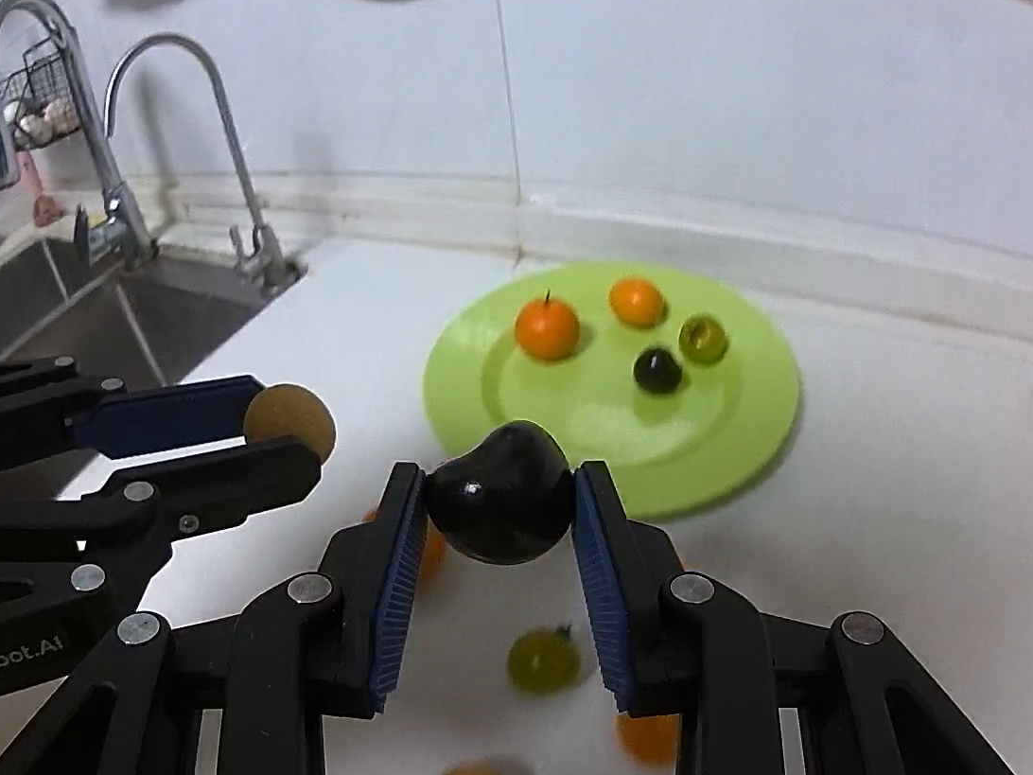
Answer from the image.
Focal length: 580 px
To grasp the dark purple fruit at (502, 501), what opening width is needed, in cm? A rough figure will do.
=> around 3 cm
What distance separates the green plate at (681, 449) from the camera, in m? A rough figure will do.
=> around 0.29 m
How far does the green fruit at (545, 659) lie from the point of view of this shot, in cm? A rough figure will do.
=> around 19 cm
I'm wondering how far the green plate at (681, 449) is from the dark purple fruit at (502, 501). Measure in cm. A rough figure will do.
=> around 21 cm
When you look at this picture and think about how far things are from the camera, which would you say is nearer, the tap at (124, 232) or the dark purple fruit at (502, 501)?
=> the dark purple fruit
